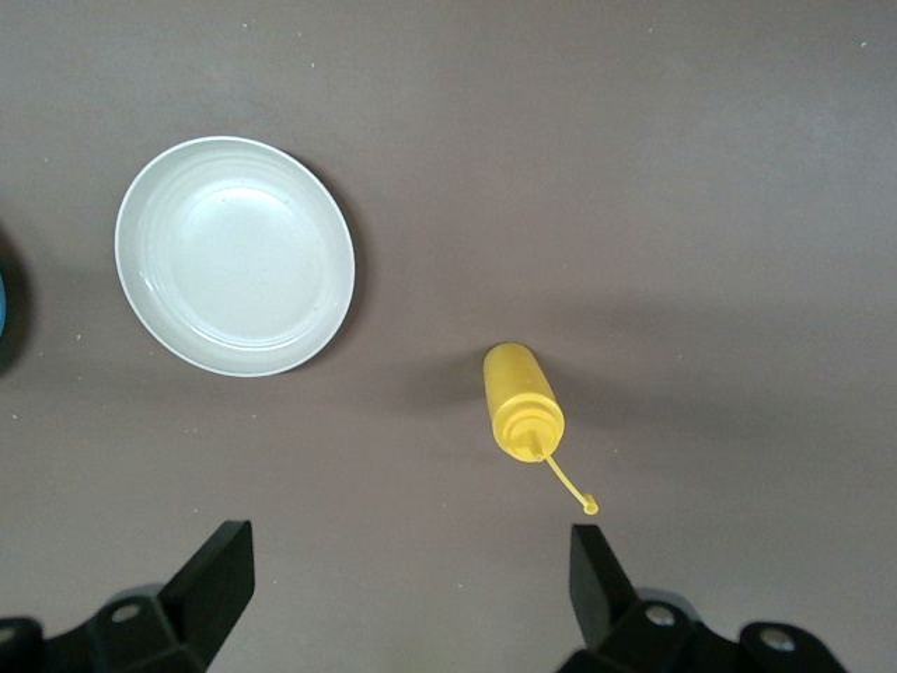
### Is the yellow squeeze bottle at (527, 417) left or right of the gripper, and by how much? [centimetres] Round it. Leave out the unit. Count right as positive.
6

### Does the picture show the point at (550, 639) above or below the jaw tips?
below

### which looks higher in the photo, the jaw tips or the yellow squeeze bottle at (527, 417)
the yellow squeeze bottle at (527, 417)

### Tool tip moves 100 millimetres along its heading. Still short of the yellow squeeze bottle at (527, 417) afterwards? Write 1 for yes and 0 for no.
1

